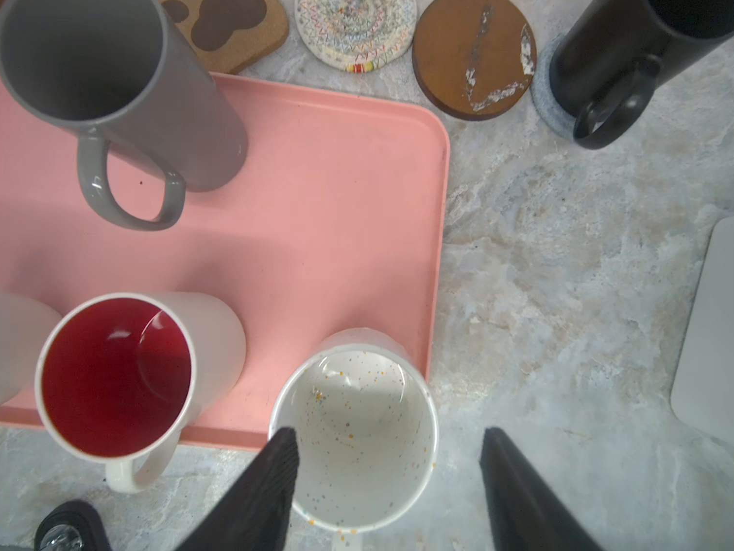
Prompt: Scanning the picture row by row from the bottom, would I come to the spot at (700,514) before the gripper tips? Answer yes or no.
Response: yes

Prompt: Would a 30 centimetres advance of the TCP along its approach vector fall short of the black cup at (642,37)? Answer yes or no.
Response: no

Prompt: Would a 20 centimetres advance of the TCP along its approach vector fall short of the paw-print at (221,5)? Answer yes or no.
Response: yes

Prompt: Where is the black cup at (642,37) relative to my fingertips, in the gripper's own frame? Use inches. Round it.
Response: right 6 inches, up 4 inches, forward 7 inches

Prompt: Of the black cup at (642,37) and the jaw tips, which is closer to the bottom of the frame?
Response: the jaw tips

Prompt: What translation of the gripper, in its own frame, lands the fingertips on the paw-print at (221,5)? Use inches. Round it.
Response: left 5 inches, up 6 inches, forward 11 inches

